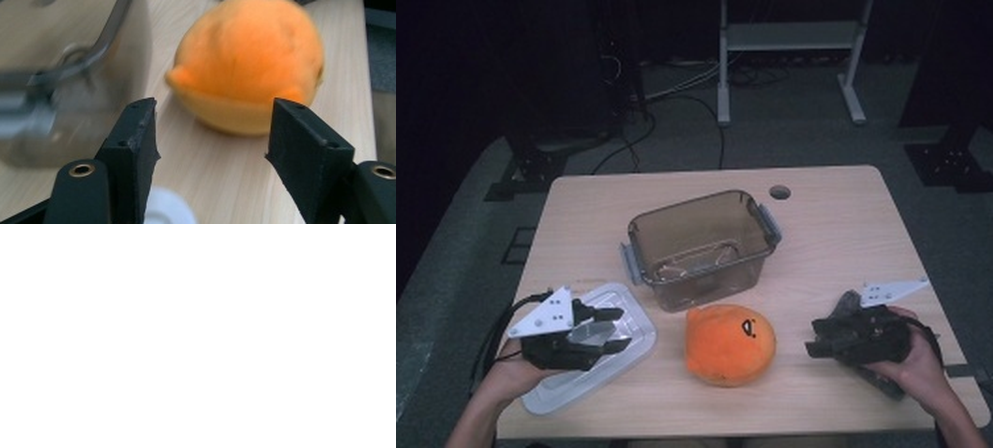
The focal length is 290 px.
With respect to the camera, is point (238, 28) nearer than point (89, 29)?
Yes

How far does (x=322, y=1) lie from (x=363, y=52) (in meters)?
0.124

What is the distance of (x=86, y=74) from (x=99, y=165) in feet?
0.337

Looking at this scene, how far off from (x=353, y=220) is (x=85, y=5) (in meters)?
0.375

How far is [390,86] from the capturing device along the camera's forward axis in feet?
3.964

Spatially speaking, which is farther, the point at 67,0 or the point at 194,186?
the point at 67,0

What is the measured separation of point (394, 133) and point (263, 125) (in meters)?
0.254

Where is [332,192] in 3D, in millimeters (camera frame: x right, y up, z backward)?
(34, -20, -74)

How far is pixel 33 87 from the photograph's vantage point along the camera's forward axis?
0.152 m

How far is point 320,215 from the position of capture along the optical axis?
0.076 m

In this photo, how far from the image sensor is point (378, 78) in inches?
48.96

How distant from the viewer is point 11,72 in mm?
155

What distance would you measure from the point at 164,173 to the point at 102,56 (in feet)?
0.422

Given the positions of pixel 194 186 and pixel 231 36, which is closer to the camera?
pixel 231 36

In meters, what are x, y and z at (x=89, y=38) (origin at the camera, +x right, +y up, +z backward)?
(-0.153, 0.103, -0.394)

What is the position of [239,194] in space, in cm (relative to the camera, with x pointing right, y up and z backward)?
(3.4, -6.7, -23.7)

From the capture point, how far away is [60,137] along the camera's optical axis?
8.43 inches

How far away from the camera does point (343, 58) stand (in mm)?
340

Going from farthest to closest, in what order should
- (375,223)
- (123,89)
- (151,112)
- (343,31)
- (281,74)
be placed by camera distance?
(343,31)
(123,89)
(281,74)
(151,112)
(375,223)

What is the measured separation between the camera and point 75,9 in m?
0.359

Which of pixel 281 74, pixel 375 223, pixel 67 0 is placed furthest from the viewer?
pixel 67 0

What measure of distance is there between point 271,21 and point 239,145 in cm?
11.3

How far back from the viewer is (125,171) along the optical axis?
0.235 ft
